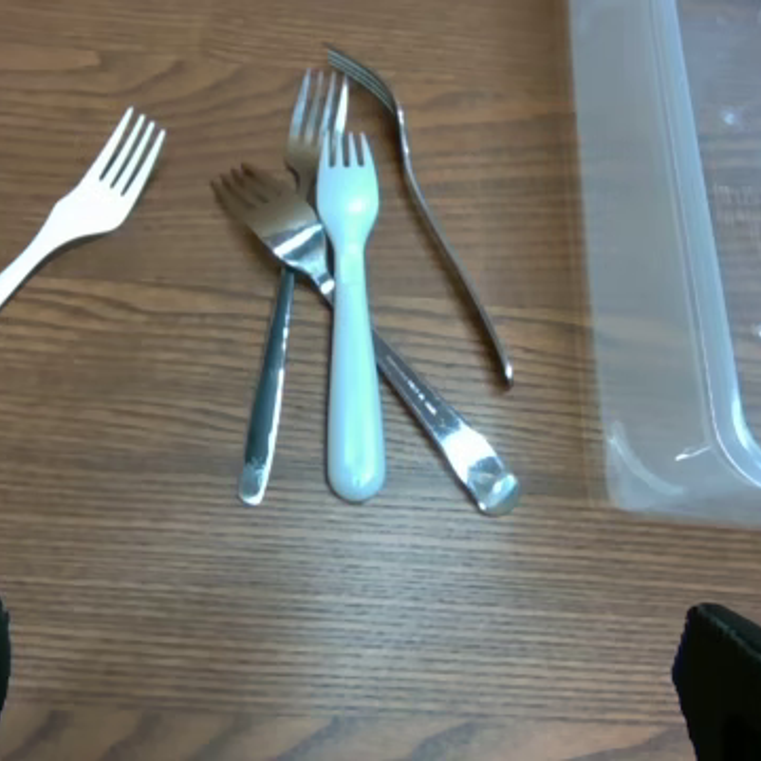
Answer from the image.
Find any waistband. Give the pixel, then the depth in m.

I can't spot any waistband.

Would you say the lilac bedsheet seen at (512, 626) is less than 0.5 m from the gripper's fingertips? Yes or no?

This image doesn't seem to have a lilac bedsheet in it.

